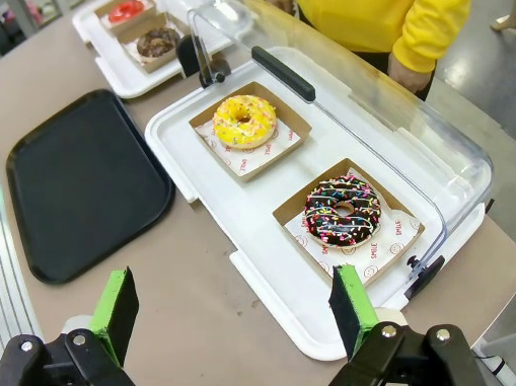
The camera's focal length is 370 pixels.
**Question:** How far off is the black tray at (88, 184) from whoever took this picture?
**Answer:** 55.3 cm.

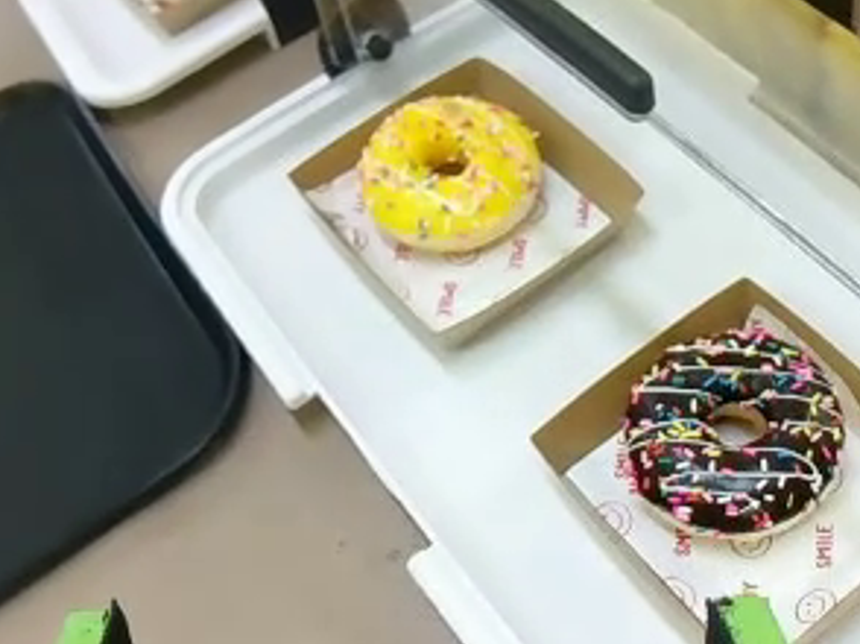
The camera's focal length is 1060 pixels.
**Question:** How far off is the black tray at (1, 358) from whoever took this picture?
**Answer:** 55.2 cm.

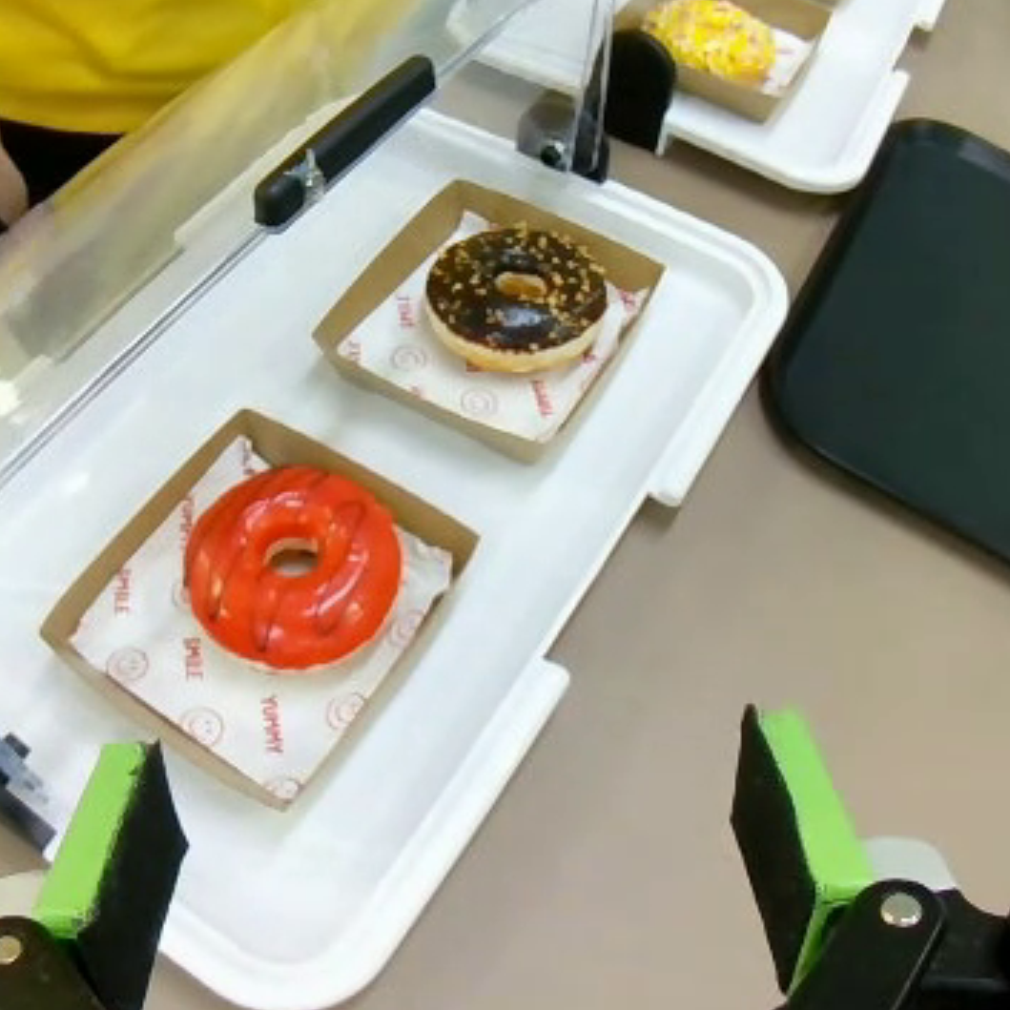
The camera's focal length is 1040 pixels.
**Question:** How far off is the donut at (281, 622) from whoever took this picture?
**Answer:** 40.5 cm.

